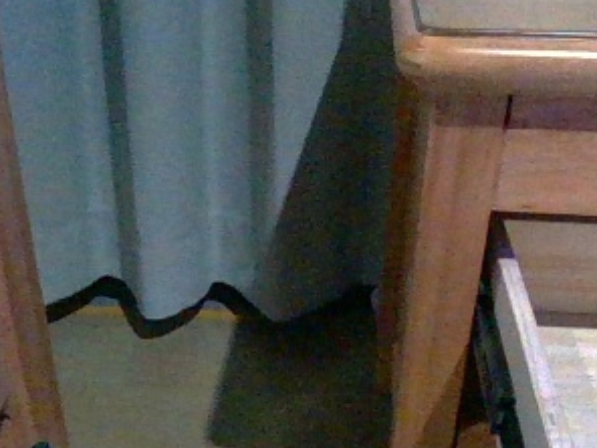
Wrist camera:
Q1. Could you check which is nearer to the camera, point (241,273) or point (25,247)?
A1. Point (25,247)

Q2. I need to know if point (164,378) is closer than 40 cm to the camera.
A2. No

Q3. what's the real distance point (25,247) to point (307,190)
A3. 41.7 cm

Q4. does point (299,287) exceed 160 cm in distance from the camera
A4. No

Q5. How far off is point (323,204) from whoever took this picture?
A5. 93.0 cm

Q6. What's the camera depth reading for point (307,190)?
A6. 91.9 cm

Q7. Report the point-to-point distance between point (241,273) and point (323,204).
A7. 14.9 cm

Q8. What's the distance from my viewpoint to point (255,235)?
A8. 96.5 cm

